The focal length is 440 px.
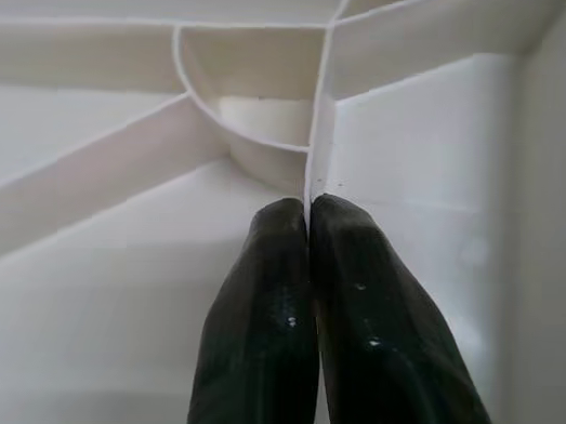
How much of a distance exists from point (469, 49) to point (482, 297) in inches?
2.53

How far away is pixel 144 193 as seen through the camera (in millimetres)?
134

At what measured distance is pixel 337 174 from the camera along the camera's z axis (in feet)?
0.37

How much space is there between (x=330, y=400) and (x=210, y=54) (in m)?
0.10

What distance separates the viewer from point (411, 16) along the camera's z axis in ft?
0.37

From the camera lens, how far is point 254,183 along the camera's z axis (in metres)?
0.13

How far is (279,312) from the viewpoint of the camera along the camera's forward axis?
61mm

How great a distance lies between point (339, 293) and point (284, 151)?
57mm

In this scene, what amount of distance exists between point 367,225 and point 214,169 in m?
0.07

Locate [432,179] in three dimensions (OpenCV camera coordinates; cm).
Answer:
(4.0, -0.9, 12.1)

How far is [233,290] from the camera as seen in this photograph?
0.223ft

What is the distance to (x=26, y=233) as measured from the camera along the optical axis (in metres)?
0.14

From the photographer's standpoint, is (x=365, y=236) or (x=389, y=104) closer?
(x=365, y=236)

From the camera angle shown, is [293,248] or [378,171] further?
[378,171]

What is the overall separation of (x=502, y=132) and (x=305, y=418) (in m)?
0.10

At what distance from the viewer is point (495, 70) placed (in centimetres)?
11.9

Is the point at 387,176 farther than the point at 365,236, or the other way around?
the point at 387,176

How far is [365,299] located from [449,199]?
70mm

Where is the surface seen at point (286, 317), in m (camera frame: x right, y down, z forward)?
(0.000, 0.014, 0.061)

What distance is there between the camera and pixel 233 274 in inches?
3.09

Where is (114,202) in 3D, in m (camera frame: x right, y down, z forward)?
(-0.052, -0.003, 0.134)
